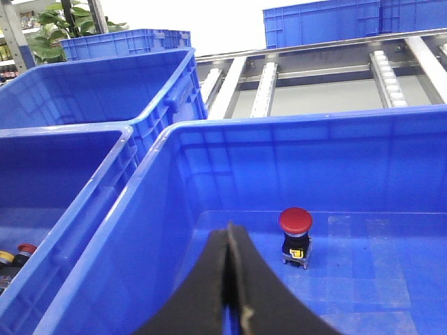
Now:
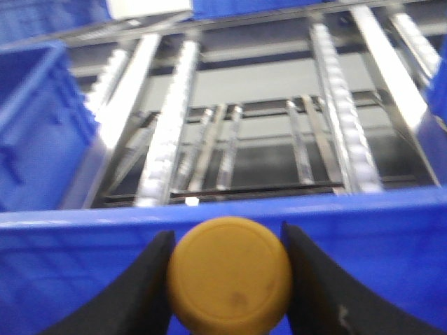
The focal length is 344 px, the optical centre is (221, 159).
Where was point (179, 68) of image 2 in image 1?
[263, 80]
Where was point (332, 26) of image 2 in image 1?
[389, 52]
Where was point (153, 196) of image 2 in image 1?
hidden
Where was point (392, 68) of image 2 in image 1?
[439, 77]
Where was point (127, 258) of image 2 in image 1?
[254, 155]
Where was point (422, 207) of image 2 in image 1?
[444, 113]
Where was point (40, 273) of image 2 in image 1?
[197, 168]
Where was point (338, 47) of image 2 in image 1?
[395, 69]
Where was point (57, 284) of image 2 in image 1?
[202, 180]
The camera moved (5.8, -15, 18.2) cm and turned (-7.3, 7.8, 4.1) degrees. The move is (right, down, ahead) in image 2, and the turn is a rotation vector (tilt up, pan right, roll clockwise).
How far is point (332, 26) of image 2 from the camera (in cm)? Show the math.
In image 1: (389, 52)
Lens distortion: small
Corrected for the turn = (389, 52) rotated by (7.3, -7.8, -4.1) degrees = (332, -1)
Disparity in y = -1 − 26 = -27 px
Pixels from centre = -1 − 159 = -160 px
Depth = (focal length × move down − pixels from centre × move ahead) / disparity = (344 × (-15) − (-160) × 18.2) / (-27) = (-5160 − (-2912)) / (-27) = -2248 / (-27) = 83.3 cm
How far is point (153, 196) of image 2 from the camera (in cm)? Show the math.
In image 1: hidden, so can't triangulate
Depth ≈ 46.8 cm
